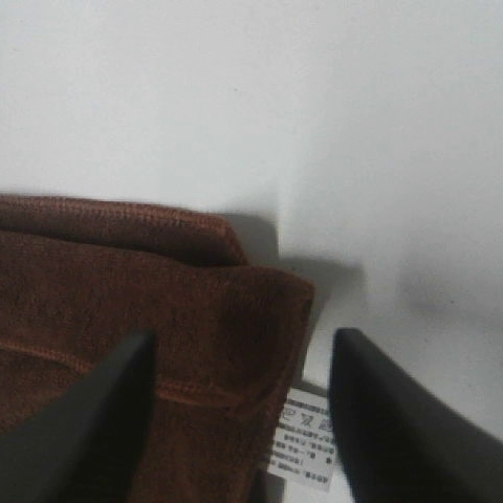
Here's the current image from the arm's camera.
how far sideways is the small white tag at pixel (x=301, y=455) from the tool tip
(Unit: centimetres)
Right: 1.8 cm.
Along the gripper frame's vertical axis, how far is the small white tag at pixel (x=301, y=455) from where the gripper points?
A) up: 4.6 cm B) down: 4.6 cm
B) down: 4.6 cm
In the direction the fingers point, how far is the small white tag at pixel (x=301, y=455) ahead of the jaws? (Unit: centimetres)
2.2 cm.
